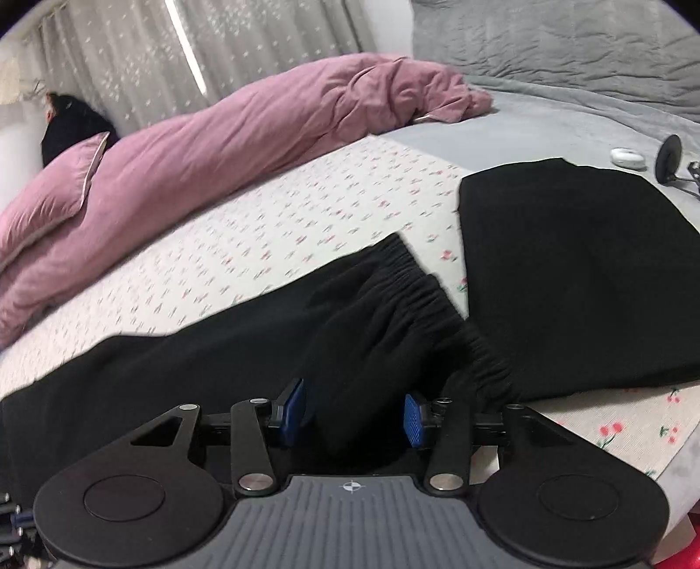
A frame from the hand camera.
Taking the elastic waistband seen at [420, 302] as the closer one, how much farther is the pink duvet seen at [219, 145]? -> 412 millimetres
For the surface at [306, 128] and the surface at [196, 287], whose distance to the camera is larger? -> the surface at [306, 128]
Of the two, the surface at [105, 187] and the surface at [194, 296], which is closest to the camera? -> the surface at [194, 296]
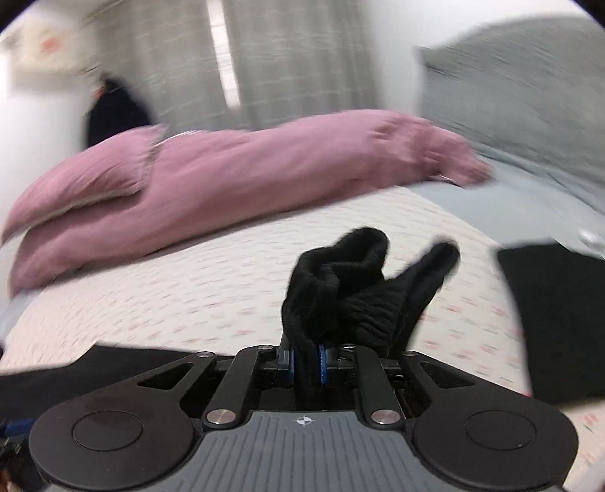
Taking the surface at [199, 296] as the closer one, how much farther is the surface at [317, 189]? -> 264 millimetres
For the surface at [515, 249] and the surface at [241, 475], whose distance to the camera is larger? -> the surface at [515, 249]
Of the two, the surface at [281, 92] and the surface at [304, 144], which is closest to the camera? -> the surface at [304, 144]
